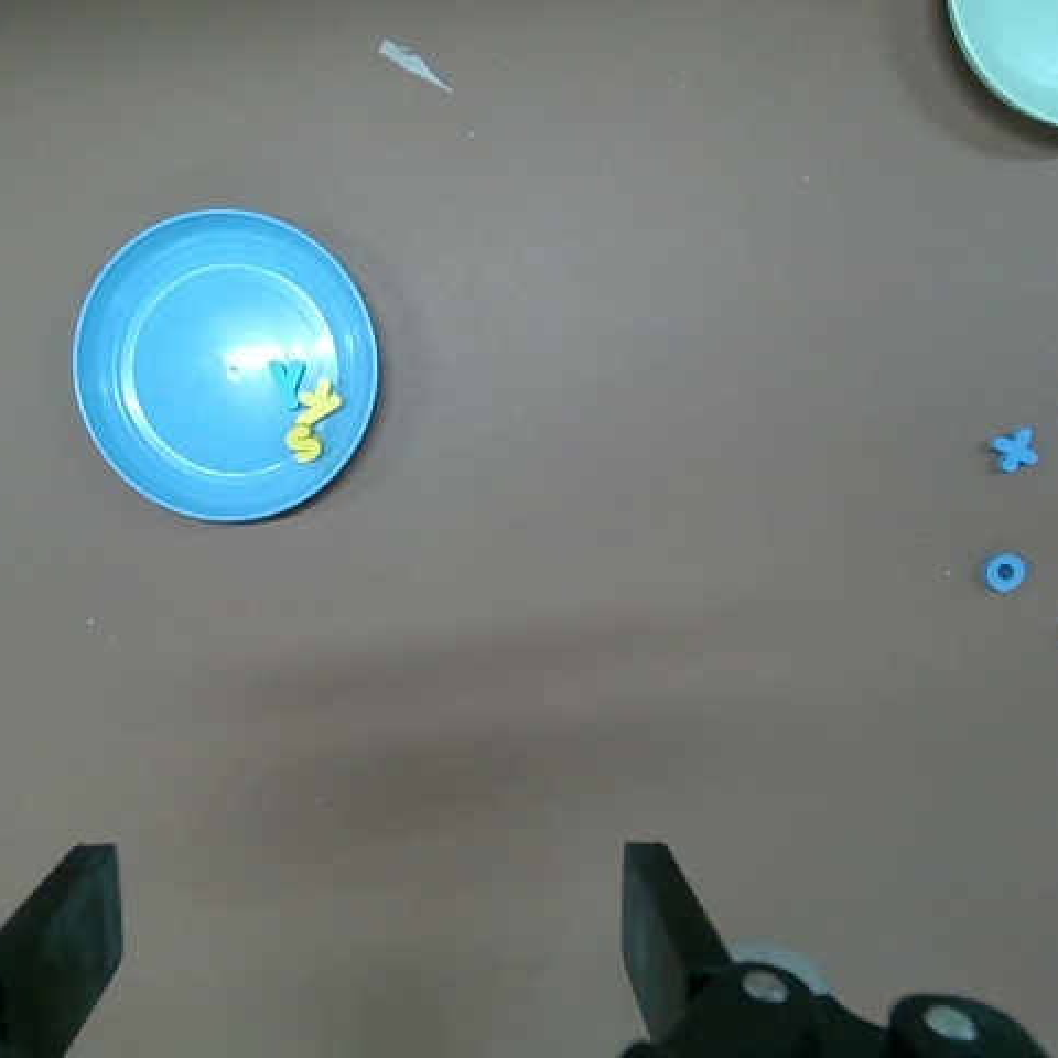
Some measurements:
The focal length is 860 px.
What distance is the blue plate at pixel <217, 296> from the camera at in millimetres? Number only. 561
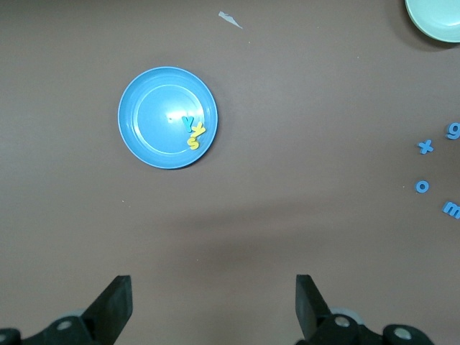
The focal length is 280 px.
What distance is the blue plate at pixel <165, 103> from the camera at in millimetres? Number only. 561
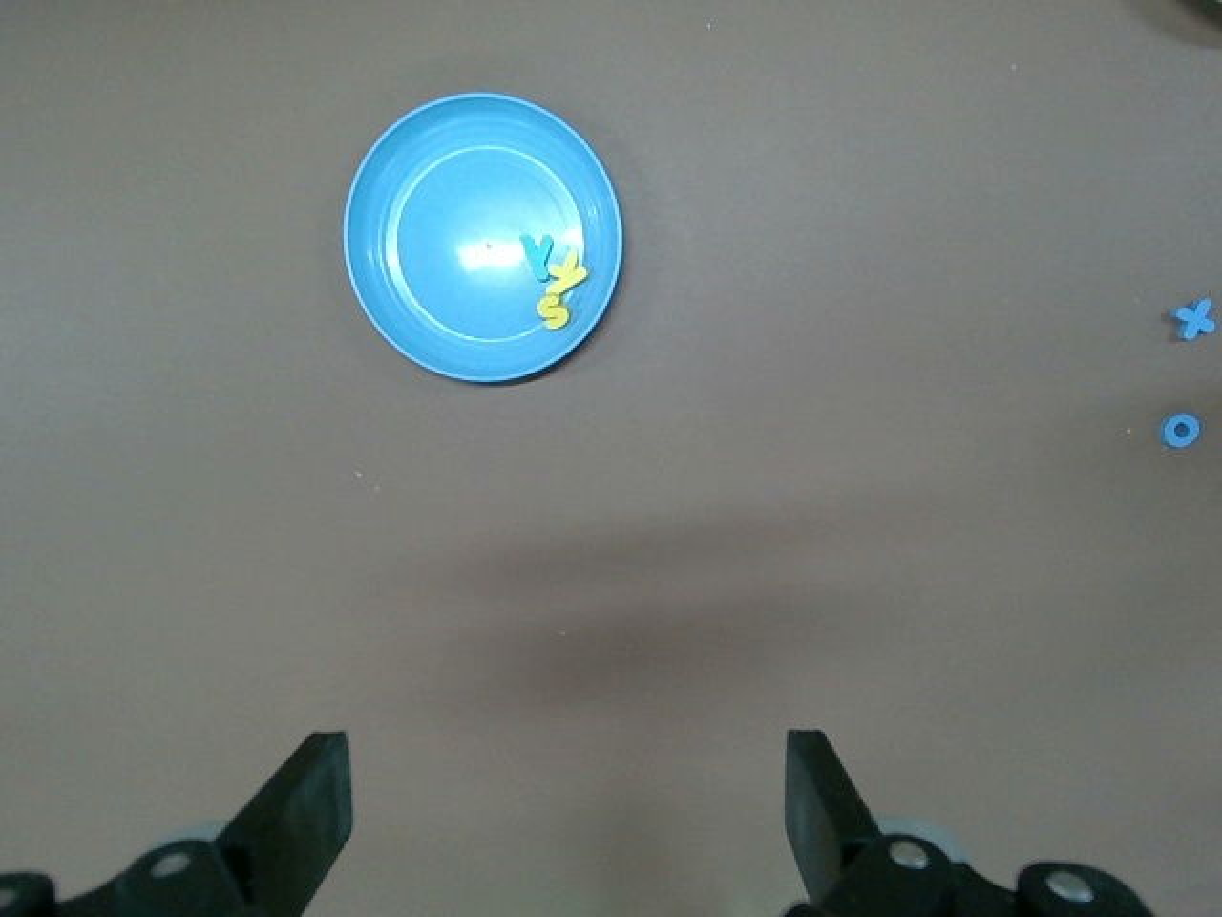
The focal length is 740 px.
What distance is the blue plate from the camera at in millimetres? Number only. 531
